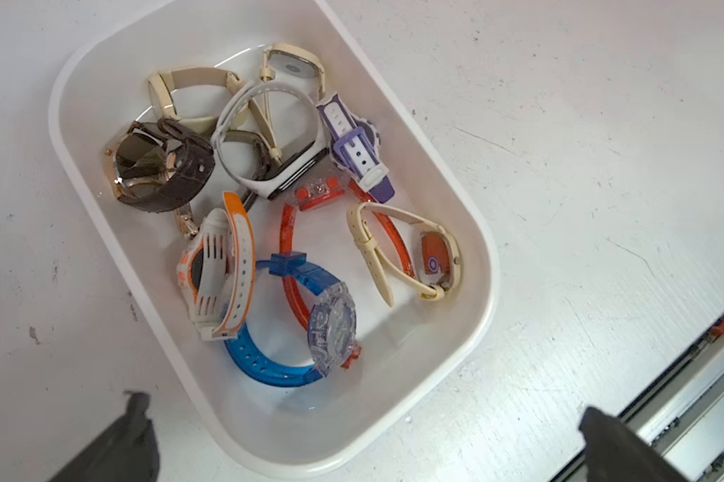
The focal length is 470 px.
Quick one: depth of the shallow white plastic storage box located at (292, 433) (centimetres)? 24.7 centimetres
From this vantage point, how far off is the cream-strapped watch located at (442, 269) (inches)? 11.1 inches
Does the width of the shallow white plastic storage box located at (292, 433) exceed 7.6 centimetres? yes
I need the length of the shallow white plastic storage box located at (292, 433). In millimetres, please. 246 millimetres
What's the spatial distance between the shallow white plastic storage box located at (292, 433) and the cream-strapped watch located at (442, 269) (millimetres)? 118 millimetres
